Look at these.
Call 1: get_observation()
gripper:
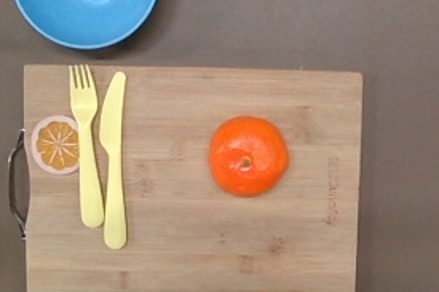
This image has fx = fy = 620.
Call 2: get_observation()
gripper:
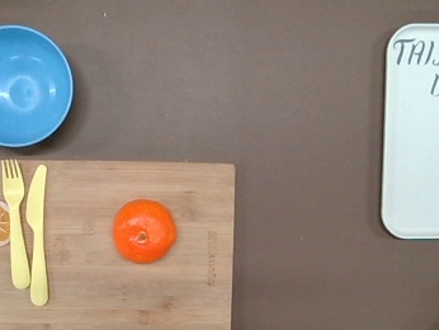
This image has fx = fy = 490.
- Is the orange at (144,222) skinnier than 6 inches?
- yes
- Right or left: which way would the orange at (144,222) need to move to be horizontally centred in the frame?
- right
